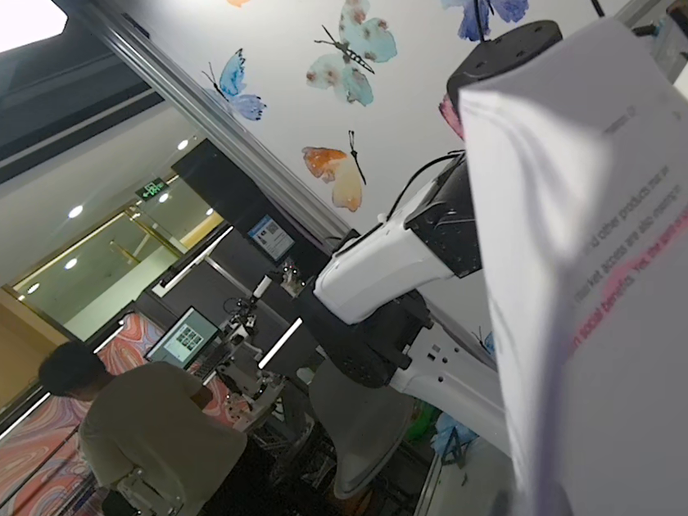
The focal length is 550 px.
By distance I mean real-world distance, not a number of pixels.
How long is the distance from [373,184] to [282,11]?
0.26 metres

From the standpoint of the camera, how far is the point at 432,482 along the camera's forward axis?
3.626 feet

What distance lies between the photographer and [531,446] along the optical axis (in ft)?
0.30

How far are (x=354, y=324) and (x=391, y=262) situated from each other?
131 millimetres

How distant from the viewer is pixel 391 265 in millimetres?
430

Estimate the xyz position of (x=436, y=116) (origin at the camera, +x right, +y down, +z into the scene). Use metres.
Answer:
(0.131, -0.186, 0.762)

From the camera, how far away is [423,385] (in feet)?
1.81

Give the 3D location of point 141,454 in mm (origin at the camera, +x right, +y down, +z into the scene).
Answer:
(-780, 752, 2753)

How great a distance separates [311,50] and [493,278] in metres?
0.73

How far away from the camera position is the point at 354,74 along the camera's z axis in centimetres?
78.5

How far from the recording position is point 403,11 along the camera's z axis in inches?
28.12

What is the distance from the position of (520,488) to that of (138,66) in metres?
0.90

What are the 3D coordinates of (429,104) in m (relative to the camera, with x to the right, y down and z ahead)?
(0.121, -0.200, 0.758)

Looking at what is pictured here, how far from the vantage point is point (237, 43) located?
834 millimetres

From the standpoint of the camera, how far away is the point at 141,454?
2.76 m

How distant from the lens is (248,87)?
860 mm
